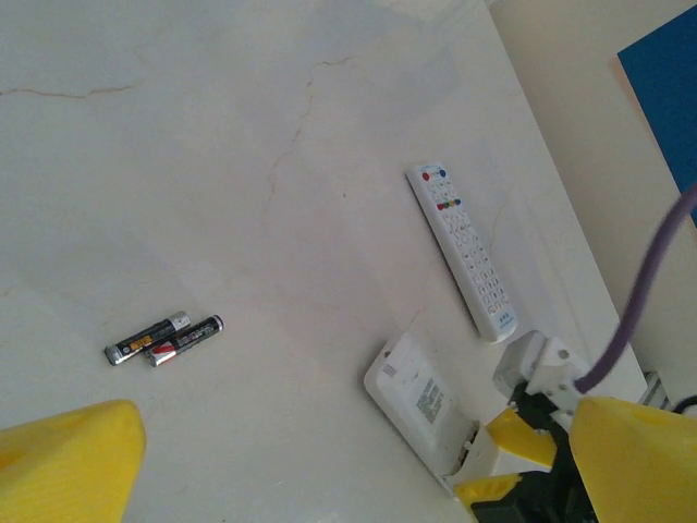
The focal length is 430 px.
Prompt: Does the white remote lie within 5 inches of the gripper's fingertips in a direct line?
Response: no

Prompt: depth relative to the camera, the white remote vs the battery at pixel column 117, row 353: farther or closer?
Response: farther

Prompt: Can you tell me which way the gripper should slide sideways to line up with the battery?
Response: left

